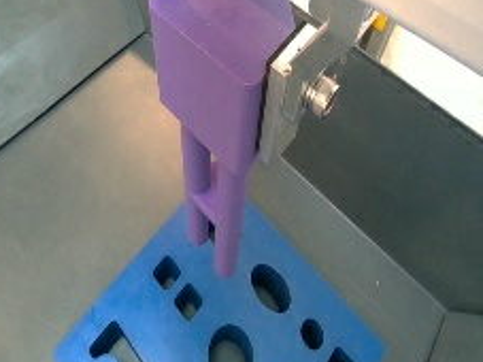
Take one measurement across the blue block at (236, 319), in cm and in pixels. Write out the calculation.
Real span: about 28.2 cm
Edges: (81, 319), (360, 319)
Span in pixels = 360 - 81 = 279 px
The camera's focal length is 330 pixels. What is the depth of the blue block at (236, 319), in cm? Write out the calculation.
Distance = focal length * real span / span in pixels = 330 * 28.2 / 279 = 33.4 cm
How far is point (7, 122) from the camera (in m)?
0.48
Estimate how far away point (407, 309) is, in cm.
39.4
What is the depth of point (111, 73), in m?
0.56
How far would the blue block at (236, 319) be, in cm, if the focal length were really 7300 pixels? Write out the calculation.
Distance = focal length * real span / span in pixels = 7300 * 28.2 / 279 = 737.8 cm
